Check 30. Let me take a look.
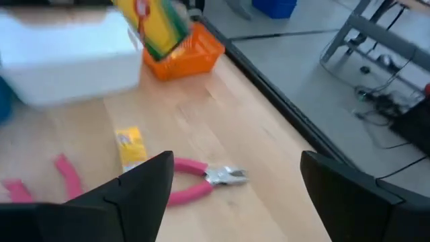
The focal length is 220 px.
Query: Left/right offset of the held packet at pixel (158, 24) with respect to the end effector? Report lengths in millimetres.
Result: left by 101
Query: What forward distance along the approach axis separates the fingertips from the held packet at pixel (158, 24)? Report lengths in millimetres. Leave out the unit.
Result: 269
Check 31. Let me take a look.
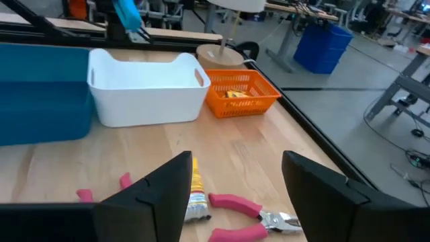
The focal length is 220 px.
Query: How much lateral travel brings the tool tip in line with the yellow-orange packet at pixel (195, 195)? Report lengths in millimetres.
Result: left by 38
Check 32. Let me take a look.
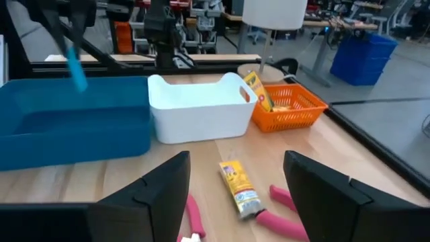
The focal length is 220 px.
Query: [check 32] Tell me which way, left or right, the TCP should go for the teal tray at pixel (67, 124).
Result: left
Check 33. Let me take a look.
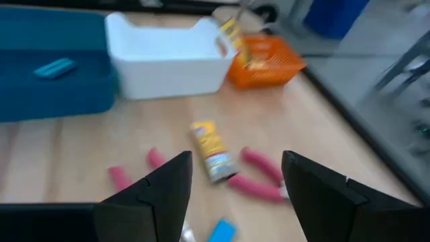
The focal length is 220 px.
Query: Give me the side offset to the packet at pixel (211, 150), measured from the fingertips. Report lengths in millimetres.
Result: left by 18
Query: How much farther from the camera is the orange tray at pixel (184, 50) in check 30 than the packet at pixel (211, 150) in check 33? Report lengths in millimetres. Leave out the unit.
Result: 198
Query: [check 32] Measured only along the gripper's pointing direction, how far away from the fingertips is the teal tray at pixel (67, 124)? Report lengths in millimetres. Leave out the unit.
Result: 288
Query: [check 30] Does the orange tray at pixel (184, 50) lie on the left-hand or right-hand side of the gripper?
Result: left
